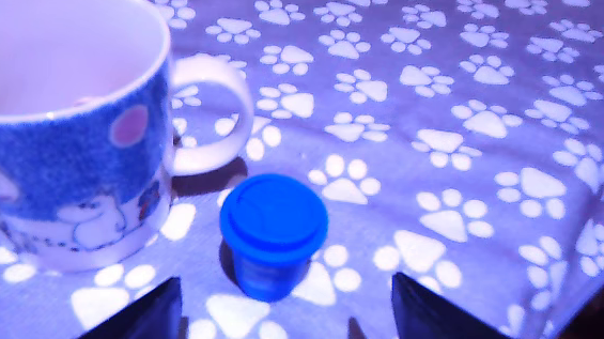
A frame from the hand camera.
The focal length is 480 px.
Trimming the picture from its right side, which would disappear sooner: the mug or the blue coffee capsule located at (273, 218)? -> The blue coffee capsule.
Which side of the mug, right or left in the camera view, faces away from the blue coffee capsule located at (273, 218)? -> Left.
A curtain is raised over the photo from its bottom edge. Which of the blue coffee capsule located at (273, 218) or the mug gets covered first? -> The blue coffee capsule.
